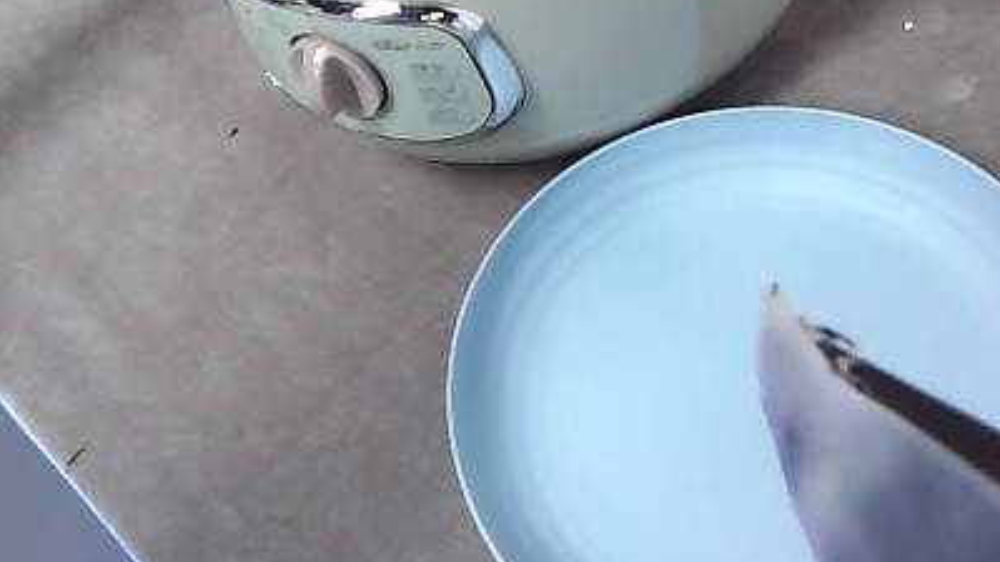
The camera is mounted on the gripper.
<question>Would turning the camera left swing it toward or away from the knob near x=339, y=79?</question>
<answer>toward</answer>
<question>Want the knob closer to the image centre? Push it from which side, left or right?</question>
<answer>left</answer>
